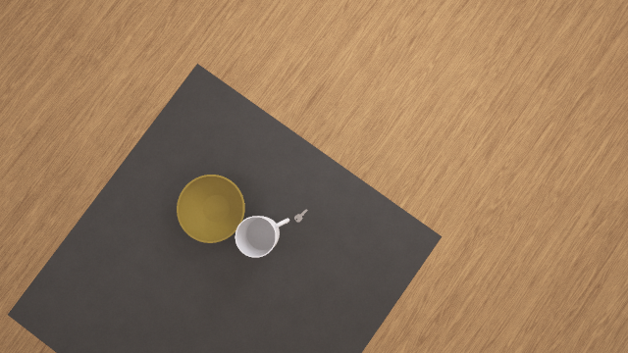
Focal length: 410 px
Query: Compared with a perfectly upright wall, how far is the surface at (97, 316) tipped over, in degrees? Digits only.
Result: 90
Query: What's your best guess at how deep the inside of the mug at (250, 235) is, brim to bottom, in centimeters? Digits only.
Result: 11.9
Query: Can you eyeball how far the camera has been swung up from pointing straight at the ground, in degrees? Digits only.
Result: 5
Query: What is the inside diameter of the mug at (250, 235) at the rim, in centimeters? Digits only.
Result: 9.3
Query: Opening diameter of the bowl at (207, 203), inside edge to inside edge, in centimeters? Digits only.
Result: 16.5
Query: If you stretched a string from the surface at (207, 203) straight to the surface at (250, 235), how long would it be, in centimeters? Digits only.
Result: 14.6
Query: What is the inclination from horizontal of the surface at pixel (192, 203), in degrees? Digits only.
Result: 42
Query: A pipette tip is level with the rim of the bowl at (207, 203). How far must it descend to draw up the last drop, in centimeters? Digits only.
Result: 5.6
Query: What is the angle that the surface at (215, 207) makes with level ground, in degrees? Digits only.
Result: 0
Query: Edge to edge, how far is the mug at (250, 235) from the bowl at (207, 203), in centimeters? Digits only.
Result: 0.8
